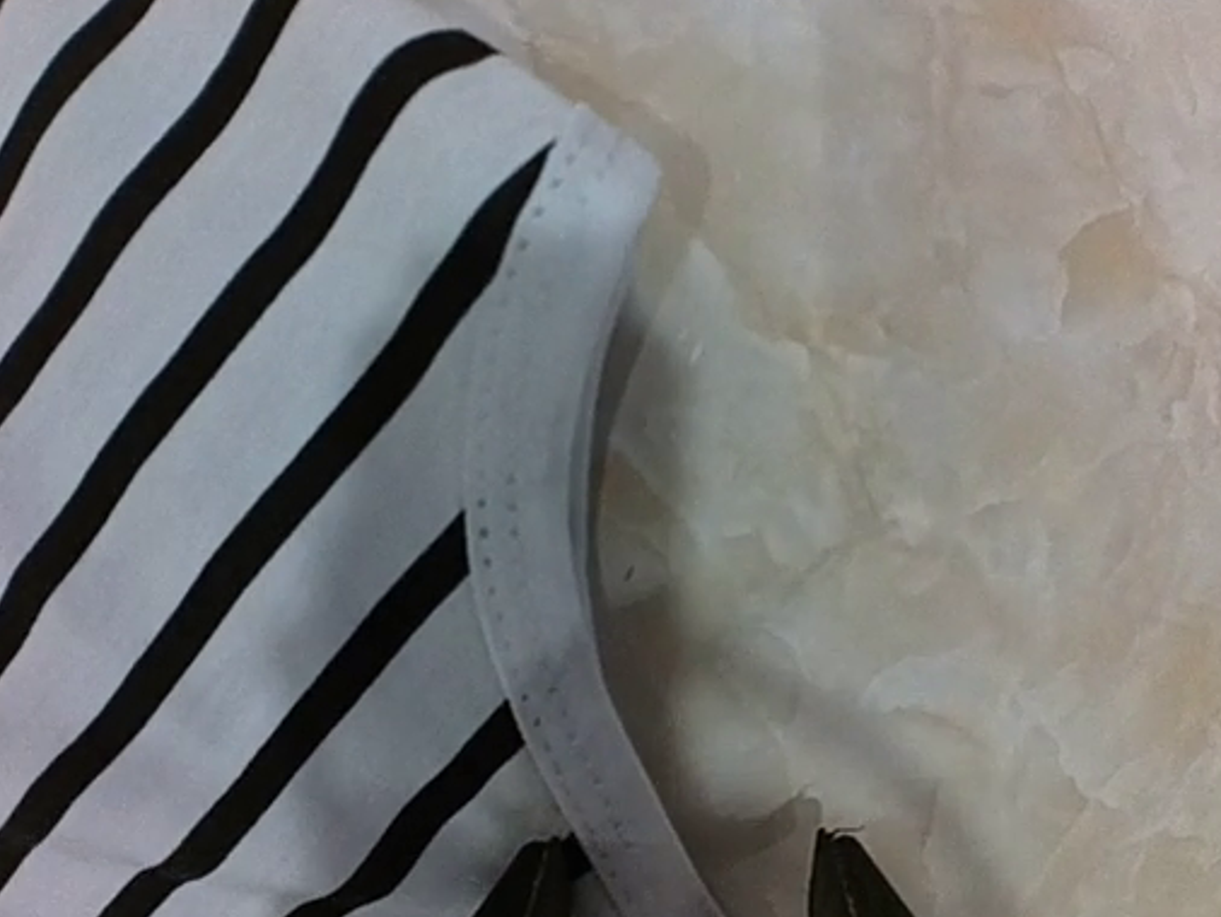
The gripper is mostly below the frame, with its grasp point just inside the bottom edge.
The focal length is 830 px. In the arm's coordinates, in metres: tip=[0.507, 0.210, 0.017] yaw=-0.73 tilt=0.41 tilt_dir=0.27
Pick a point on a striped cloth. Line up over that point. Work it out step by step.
Striped cloth: pixel (266, 261)
Where the gripper would land: (687, 873)
Offset right in the image ≈ -0.044 m
Offset up in the image ≈ 0.075 m
Image right, in the arm's axes = (cos(yaw), sin(yaw)) = (cos(-0.73), sin(-0.73)) = (0.745, -0.667)
Image up, in the arm's axes = (-sin(yaw), cos(yaw)) = (0.667, 0.745)
Move = offset right × image right + offset up × image up = -0.044 × (0.745, -0.667) + 0.075 × (0.667, 0.745) = (0.017, 0.085) m
Goal = tip + move = (0.507, 0.210) + (0.017, 0.085) = (0.524, 0.295) m
Length of the move = √(0.017² + 0.085²) = 0.087 m
Lined up before moving (within 0.02 m)? 0.087 ≥ 0.02, so no
